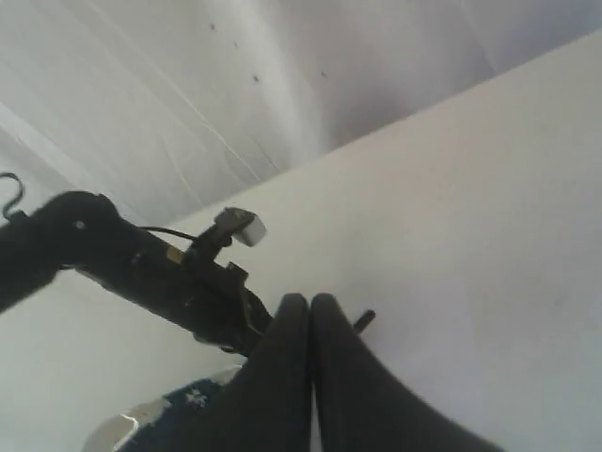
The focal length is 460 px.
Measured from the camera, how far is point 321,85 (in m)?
0.742

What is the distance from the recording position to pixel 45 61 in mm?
766

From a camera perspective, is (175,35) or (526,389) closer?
(526,389)

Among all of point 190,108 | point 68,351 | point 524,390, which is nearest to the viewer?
point 524,390

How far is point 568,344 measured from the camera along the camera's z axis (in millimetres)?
318

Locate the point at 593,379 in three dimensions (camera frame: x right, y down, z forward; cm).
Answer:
(18.5, 11.0, 29.4)

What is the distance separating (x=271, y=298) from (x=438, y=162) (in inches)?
9.90

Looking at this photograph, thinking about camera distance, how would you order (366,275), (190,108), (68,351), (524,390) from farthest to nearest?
(190,108)
(68,351)
(366,275)
(524,390)

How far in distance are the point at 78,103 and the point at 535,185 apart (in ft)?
2.391

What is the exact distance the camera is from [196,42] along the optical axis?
72.3 cm

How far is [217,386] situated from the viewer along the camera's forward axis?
17.52 inches

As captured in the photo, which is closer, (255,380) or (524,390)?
(255,380)

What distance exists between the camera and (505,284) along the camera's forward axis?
37.8 centimetres

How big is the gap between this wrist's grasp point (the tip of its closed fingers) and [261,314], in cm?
33.7

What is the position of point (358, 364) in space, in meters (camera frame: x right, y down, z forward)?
(0.010, 0.028, 0.083)

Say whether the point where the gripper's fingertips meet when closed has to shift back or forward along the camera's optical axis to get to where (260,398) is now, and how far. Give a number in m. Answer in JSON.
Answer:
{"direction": "back", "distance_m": 0.047}

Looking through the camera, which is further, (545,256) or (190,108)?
(190,108)

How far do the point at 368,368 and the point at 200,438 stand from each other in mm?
31

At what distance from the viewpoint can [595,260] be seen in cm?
35.2

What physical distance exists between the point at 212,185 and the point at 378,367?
85.2cm

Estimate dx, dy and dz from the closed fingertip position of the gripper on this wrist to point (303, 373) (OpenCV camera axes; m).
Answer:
(-0.001, -0.002, -0.031)

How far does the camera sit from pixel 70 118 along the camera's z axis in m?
0.834

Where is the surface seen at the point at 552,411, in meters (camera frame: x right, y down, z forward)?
(0.159, 0.129, 0.294)

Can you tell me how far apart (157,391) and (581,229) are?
0.451 m

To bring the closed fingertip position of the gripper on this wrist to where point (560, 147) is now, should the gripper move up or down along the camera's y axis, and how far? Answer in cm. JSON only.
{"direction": "up", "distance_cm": 9.0}

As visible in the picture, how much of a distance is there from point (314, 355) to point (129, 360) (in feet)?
1.879

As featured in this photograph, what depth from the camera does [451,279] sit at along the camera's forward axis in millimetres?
413
